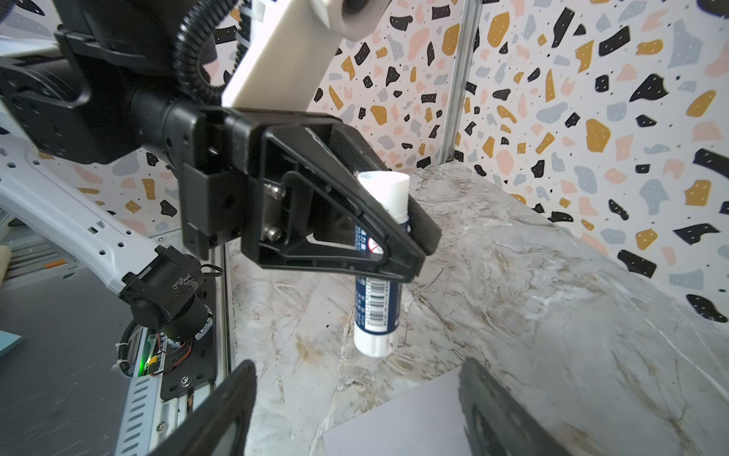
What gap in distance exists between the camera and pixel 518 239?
22.05 inches

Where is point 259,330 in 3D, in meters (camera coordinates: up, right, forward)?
(-0.165, -0.167, 0.430)

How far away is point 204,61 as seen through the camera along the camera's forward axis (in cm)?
14.8

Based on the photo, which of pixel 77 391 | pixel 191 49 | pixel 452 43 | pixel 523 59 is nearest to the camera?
pixel 191 49

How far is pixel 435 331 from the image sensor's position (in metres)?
0.414

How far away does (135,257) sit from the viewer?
327 millimetres

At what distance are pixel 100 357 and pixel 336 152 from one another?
530 mm

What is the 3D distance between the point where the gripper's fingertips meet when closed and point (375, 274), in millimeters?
36

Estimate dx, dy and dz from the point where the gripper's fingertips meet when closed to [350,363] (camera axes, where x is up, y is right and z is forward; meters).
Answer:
(-0.142, -0.012, 0.289)

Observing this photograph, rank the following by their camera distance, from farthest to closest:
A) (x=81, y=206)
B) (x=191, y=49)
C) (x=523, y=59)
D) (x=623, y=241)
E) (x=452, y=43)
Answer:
(x=452, y=43)
(x=523, y=59)
(x=623, y=241)
(x=81, y=206)
(x=191, y=49)

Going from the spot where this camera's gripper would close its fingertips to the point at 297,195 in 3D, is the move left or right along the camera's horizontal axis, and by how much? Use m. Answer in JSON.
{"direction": "left", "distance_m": 0.027}

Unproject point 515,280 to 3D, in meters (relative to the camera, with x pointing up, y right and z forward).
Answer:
(-0.096, 0.296, 0.482)

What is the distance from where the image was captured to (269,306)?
0.462 metres

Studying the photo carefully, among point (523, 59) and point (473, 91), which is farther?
point (473, 91)

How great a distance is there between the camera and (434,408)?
0.337 meters

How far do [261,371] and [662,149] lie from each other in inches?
28.67

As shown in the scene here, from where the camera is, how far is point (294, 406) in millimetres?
346

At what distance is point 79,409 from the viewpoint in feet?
1.152

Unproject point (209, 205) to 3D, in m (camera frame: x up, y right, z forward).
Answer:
(0.008, -0.061, 0.105)

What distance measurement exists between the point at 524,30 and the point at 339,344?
0.720m

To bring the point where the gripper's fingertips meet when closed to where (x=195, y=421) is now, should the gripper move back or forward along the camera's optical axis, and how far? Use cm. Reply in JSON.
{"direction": "back", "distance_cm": 2.9}

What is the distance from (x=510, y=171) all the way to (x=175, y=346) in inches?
32.16

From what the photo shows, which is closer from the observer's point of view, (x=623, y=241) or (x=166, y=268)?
(x=166, y=268)

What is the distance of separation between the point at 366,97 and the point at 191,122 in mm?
653

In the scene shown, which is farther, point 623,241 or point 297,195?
point 623,241

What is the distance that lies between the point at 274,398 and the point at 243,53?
1.263 ft

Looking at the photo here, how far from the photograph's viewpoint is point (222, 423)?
0.232ft
